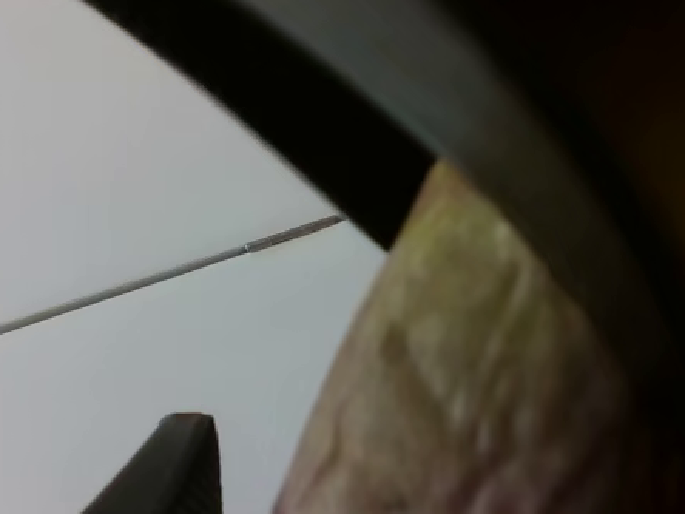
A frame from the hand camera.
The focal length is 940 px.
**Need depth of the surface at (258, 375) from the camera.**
Approx. 37.0 cm.

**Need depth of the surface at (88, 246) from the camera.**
Approx. 37.7 cm.

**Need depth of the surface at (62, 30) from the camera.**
Approx. 41.2 cm.

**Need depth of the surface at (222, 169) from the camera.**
Approx. 40.0 cm.

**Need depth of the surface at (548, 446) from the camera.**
Approx. 7.6 cm.

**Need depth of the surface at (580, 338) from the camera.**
Approx. 7.7 cm.

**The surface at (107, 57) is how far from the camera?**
Approx. 41.0 cm.

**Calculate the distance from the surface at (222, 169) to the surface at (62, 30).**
Approx. 9.4 cm.

